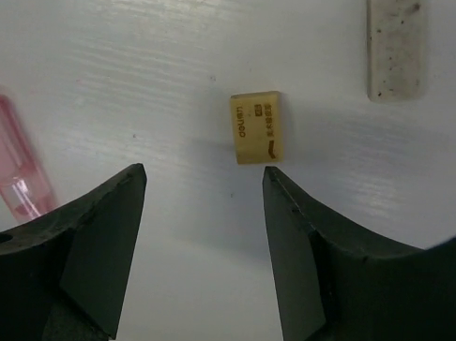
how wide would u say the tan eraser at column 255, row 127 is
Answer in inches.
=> about 0.9 in
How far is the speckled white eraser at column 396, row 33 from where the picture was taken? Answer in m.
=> about 0.151 m
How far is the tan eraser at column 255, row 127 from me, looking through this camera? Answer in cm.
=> about 17.0 cm
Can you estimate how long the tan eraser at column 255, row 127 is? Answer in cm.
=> about 3.3 cm
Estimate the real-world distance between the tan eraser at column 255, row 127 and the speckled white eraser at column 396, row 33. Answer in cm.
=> about 7.1 cm
